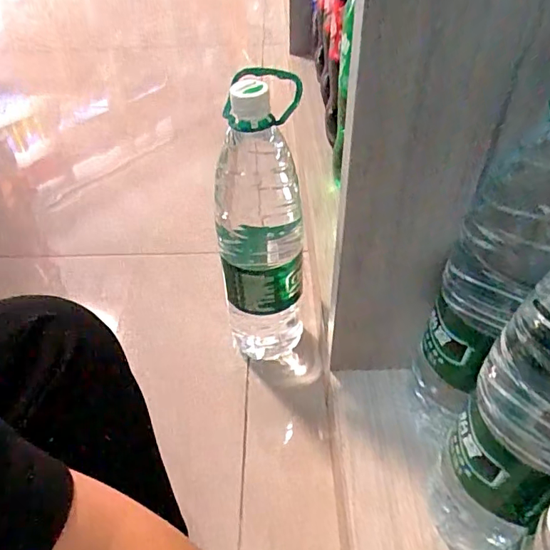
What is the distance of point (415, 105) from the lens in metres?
0.32

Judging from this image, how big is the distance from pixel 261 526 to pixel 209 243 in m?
0.39

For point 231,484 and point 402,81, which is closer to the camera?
point 402,81

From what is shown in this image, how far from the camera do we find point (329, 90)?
29.23 inches

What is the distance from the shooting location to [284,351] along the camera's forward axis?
602mm

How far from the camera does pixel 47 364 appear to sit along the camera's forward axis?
321 mm

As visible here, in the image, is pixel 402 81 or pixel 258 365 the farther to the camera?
pixel 258 365

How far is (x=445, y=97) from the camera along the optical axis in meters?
0.31

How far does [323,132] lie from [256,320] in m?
0.38

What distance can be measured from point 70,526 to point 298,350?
1.414 feet

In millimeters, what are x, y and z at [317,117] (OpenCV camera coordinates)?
(67, -249, 774)

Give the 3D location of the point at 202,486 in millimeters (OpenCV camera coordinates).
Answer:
(-78, 228, 528)

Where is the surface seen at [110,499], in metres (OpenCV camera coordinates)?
(-0.082, 0.112, 0.244)

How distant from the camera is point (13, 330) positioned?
1.039 feet

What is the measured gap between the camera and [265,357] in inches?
23.59

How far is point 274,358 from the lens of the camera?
60.1 centimetres

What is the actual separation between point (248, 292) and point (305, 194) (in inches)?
9.19

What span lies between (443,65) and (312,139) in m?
0.54

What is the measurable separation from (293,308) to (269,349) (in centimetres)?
5.9

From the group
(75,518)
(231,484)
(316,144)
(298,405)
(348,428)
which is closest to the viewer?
(75,518)

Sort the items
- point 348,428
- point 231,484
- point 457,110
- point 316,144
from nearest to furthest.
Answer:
point 457,110, point 348,428, point 231,484, point 316,144

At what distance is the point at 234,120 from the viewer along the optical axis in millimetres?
413

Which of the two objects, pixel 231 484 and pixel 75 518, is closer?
pixel 75 518
